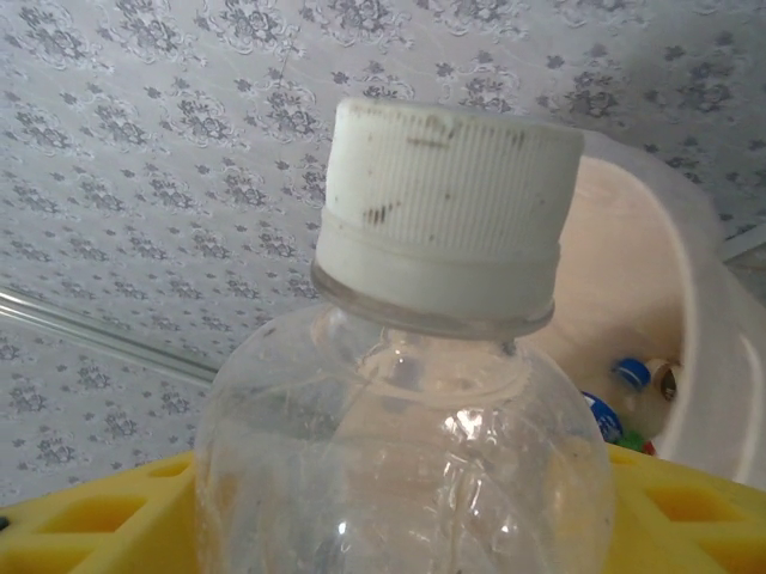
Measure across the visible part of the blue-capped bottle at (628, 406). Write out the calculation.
True size: about 6.6 cm
Opposite edges: (610, 370), (642, 435)
Size in pixels = sqrt((642 - 610)^2 + (435 - 370)^2) = 72 px
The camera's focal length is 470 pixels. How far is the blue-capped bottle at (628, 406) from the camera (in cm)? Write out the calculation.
Distance = focal length * true size / size in pixels = 470 * 6.6 / 72 = 43.1 cm
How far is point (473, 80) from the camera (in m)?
0.38
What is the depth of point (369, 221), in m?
0.07
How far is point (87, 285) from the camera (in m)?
0.67
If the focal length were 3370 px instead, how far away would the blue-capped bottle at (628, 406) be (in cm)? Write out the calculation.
Distance = focal length * true size / size in pixels = 3370 * 6.6 / 72 = 308.9 cm
